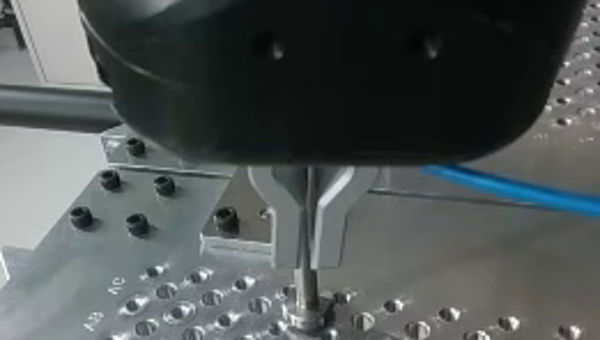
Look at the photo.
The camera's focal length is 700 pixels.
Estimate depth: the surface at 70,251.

It's about 30.6 centimeters away.

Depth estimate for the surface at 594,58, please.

The depth is 40.6 centimeters.

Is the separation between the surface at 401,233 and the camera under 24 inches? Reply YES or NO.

YES.

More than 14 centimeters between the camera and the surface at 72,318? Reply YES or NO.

YES.

